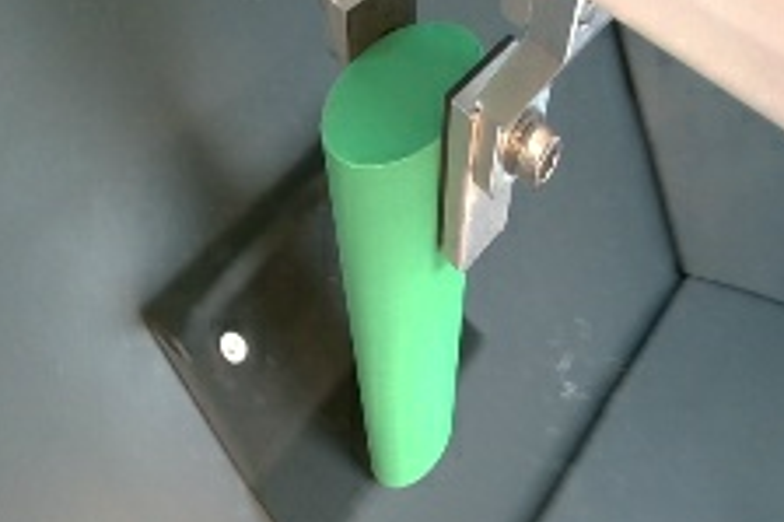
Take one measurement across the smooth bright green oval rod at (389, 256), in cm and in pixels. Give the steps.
True span ~ 14.4 cm
Edges: (374, 470), (406, 30)
Span in the image = sqrt((406 - 374)**2 + (470 - 30)**2) = 441 px
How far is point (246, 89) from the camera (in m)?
0.24
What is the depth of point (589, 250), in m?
0.38
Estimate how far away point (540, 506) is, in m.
0.36
